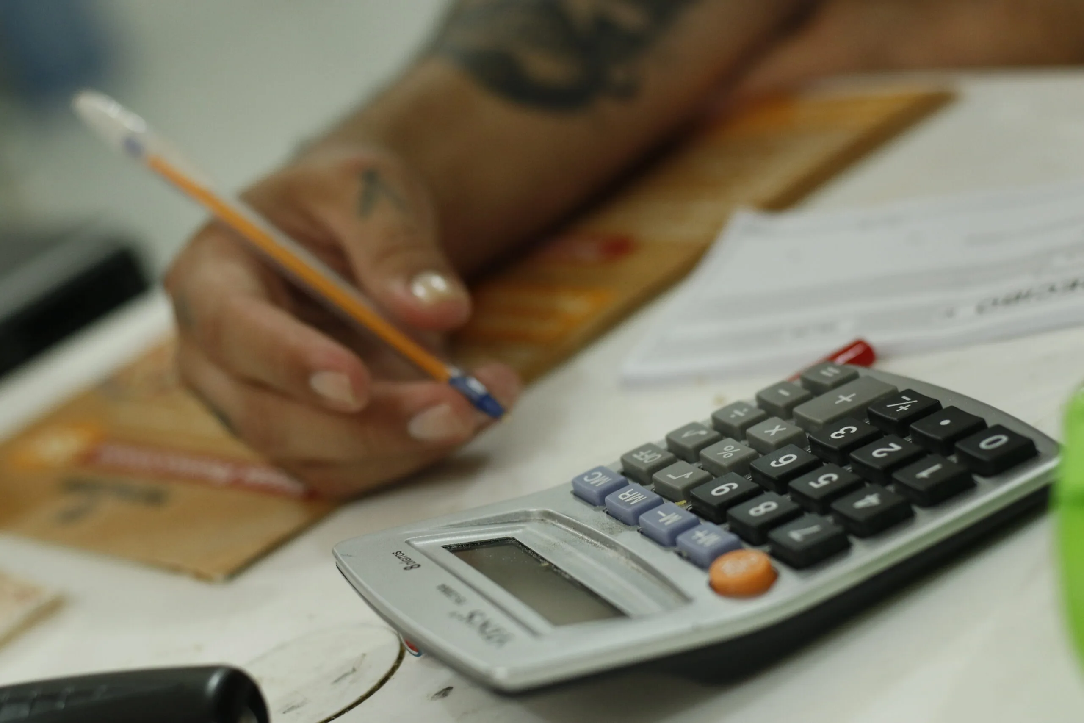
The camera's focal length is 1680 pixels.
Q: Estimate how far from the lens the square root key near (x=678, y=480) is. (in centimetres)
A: 39.0
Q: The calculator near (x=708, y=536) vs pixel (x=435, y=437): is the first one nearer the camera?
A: yes
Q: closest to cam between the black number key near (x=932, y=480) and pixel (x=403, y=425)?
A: black number key near (x=932, y=480)
